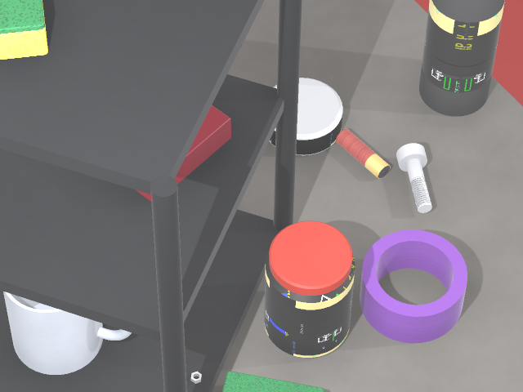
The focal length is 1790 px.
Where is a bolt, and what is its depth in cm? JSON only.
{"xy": [414, 166], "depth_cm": 186.6}
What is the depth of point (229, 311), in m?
1.76
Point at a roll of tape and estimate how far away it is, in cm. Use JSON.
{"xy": [426, 259], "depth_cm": 179.8}
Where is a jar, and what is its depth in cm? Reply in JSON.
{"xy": [309, 289], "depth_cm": 165.5}
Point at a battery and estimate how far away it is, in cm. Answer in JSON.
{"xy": [363, 153], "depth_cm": 188.2}
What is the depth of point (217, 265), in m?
1.80
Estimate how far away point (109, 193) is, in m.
1.59
